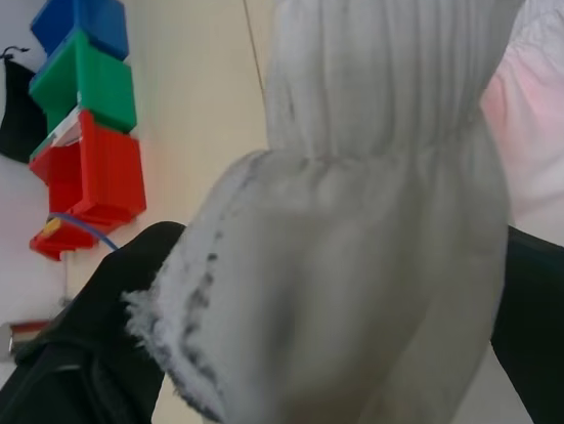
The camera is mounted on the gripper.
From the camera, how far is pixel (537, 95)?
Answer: 23.5 centimeters
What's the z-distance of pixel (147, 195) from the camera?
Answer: 52.8 centimeters
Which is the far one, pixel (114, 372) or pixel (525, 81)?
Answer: pixel (525, 81)
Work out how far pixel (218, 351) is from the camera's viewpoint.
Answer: 5.9 centimeters
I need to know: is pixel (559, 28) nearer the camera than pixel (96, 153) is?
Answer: yep
